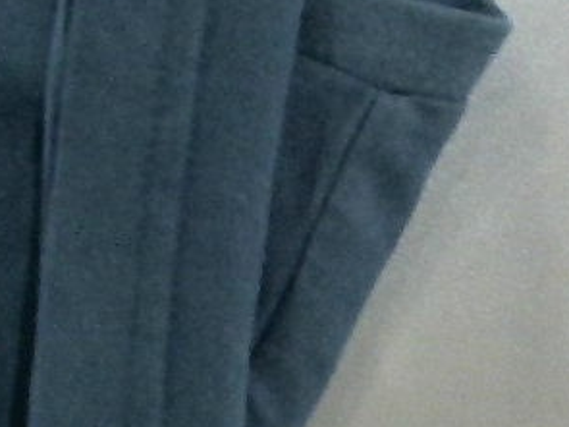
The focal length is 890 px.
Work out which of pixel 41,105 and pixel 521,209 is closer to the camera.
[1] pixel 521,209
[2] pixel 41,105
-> 2
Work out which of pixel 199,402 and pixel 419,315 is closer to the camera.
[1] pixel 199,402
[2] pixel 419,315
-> 1
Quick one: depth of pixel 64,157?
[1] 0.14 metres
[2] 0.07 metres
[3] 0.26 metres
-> 1
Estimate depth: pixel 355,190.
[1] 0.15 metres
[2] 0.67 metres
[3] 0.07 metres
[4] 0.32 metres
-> 1
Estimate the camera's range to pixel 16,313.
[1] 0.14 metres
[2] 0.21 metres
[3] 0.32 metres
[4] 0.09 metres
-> 1
